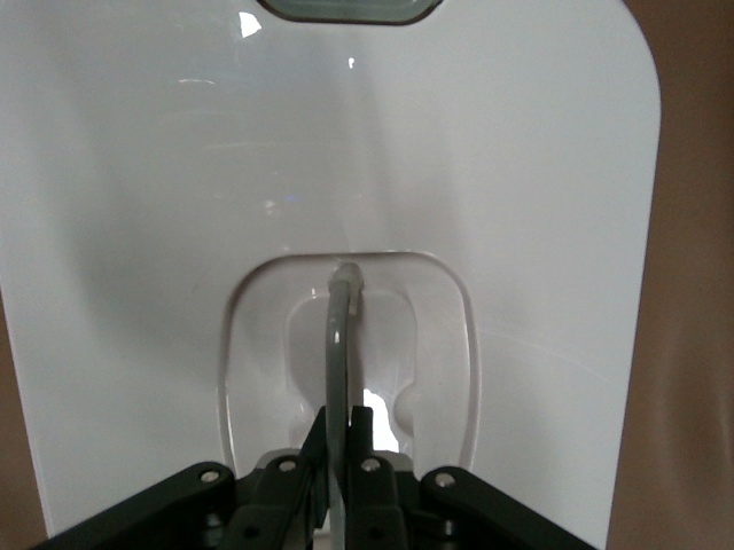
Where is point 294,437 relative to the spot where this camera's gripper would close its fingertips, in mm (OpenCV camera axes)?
(-18, -4, 0)

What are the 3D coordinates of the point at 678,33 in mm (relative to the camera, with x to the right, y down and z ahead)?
(264, -211, 379)

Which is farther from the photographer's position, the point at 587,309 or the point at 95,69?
the point at 587,309

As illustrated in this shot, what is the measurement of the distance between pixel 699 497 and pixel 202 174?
58.3 cm

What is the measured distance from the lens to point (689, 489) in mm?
469

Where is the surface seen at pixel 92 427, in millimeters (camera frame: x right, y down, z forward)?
(-100, 53, 158)

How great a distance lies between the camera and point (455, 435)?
0.17m

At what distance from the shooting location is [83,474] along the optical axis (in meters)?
0.16

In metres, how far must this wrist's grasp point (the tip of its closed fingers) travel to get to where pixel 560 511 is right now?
0.10

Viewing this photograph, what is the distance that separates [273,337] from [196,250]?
0.04m

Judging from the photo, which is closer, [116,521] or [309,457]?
[116,521]

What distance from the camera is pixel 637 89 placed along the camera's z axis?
0.472 feet

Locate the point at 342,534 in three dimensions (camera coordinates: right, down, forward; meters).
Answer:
(-0.008, 0.075, 0.130)

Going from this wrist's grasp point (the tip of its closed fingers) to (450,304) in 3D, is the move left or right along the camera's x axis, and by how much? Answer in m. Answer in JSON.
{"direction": "right", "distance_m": 0.039}

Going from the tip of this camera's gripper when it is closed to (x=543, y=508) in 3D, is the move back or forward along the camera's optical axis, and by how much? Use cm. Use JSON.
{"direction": "forward", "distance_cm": 2.0}

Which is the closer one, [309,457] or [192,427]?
[309,457]

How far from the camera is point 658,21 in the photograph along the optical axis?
1.237 feet

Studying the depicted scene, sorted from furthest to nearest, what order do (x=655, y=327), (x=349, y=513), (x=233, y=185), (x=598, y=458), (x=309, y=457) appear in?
1. (x=655, y=327)
2. (x=598, y=458)
3. (x=233, y=185)
4. (x=309, y=457)
5. (x=349, y=513)

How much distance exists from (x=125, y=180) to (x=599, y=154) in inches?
6.20

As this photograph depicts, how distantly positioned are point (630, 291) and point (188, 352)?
6.33 inches

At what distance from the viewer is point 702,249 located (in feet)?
1.36

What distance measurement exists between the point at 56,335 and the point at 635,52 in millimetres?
212

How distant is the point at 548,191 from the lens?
15.2 cm

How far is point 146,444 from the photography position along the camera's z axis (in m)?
0.16

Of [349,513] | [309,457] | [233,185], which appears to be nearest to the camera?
[349,513]

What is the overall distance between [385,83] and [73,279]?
12.1 centimetres

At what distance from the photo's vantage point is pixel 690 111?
0.39m
